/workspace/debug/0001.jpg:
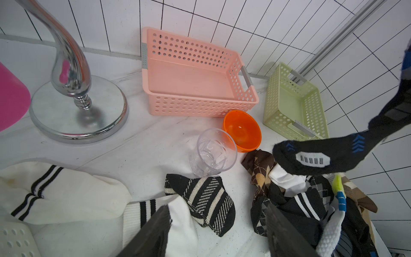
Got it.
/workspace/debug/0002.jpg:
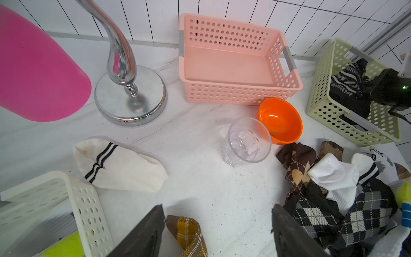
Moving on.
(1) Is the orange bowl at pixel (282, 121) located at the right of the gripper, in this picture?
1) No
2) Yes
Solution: 2
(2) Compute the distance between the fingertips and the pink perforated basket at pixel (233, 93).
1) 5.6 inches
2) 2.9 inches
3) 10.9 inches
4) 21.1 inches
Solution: 3
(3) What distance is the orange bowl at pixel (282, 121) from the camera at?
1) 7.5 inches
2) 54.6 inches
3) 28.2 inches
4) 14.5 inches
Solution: 4
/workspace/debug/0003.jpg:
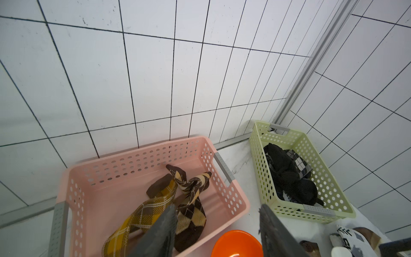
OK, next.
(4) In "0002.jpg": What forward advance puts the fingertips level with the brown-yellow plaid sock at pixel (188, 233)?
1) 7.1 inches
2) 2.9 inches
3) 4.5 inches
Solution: 2
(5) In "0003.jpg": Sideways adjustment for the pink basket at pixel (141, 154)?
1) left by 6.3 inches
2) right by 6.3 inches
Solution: 1
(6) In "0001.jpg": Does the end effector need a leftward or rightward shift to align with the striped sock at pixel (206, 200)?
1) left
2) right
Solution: 1
